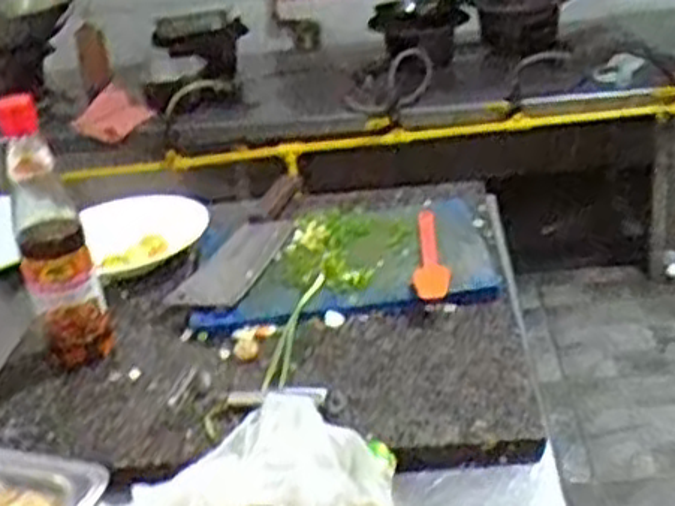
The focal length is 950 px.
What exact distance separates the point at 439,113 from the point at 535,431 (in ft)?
6.602

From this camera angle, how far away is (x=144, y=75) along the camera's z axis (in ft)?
9.104

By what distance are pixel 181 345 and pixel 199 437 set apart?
6.39 inches

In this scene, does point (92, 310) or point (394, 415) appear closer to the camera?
point (394, 415)

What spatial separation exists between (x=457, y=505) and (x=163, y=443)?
0.283 m

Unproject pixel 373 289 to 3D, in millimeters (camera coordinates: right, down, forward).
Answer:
(40, 41, 1069)

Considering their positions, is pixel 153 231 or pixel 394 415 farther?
pixel 153 231

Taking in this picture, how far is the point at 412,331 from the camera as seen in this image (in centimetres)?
102.0

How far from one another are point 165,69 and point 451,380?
1987 mm

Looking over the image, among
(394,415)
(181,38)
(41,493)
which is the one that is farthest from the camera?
(181,38)

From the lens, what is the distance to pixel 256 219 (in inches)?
49.22

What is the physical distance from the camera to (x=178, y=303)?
3.585 feet

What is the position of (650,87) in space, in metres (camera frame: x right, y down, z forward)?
(0.871, -0.461, 2.654)

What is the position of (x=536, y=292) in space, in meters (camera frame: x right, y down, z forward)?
(0.601, 0.120, 2.878)

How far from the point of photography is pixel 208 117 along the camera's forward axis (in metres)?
2.631

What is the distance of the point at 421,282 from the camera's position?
105.5 cm

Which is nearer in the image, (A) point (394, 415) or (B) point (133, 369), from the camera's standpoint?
(A) point (394, 415)

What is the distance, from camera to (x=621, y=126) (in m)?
2.775

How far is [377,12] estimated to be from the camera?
286.6 cm

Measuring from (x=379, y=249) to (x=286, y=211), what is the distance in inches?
5.68

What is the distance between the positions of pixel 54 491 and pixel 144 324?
0.309 m

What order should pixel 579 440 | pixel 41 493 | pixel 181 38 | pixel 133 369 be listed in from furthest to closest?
pixel 181 38
pixel 579 440
pixel 133 369
pixel 41 493

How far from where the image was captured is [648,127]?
9.175ft
